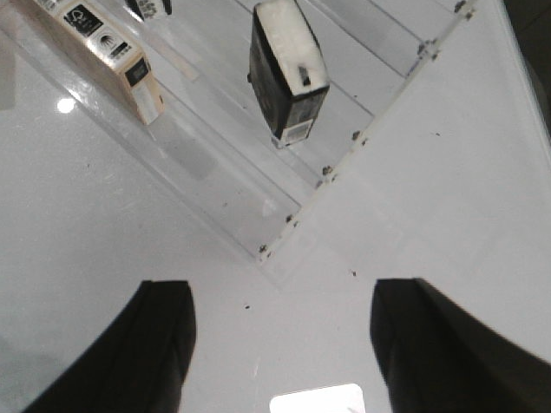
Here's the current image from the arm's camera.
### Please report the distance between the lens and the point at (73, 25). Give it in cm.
Depth: 27.0 centimeters.

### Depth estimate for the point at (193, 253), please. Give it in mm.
About 335 millimeters from the camera.

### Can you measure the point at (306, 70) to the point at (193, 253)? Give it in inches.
Close to 7.1 inches.

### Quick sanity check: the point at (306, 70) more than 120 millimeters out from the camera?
Yes.

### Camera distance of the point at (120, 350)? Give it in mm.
Estimated at 85 millimeters.

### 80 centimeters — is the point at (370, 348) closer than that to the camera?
Yes.

